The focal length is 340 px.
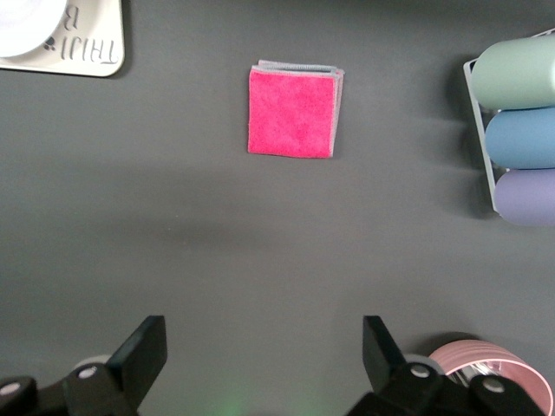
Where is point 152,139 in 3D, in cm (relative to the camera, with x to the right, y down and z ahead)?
(-18.8, -10.2, 48.8)

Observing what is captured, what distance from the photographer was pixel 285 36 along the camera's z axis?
0.440 metres

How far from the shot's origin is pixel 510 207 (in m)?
0.421

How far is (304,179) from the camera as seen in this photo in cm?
49.7

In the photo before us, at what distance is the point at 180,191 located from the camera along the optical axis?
510 millimetres

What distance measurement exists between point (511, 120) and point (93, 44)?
1.765 ft

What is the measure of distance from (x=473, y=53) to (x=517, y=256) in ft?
1.032

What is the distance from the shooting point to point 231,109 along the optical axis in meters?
0.471

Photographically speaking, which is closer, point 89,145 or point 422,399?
point 422,399

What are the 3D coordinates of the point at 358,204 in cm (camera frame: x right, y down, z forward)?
(11.7, -0.6, 50.5)

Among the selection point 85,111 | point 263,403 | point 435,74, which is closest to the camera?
point 435,74

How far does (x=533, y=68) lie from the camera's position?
1.084ft

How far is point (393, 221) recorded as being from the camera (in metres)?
0.510

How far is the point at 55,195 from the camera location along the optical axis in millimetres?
521

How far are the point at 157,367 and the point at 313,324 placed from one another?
46.0 cm

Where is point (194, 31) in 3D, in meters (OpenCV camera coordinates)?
(-0.114, -0.236, 0.443)

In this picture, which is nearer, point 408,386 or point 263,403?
point 408,386

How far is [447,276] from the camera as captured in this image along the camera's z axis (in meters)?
0.534

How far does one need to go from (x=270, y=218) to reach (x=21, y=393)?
426mm

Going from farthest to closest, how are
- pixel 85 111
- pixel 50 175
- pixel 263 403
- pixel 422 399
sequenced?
pixel 263 403 > pixel 50 175 > pixel 85 111 > pixel 422 399

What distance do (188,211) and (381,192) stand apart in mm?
293

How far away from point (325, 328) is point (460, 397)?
0.496 m

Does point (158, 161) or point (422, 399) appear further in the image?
point (158, 161)
